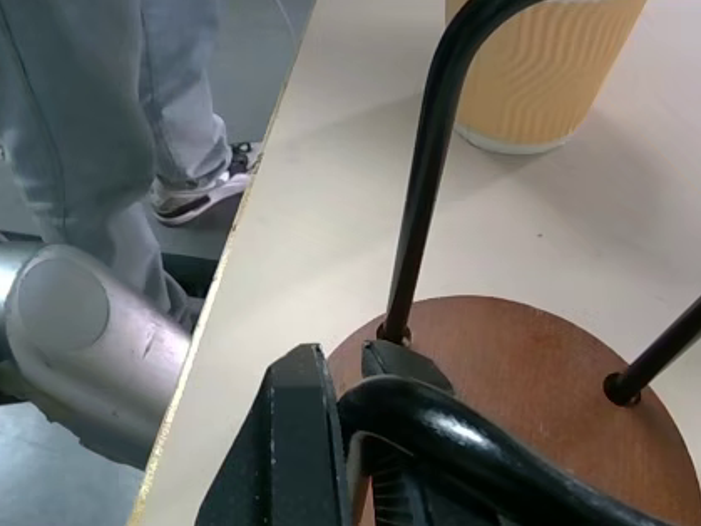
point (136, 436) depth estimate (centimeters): 39
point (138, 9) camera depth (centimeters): 68
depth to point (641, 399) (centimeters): 19
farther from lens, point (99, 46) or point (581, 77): point (99, 46)
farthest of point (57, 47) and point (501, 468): point (57, 47)
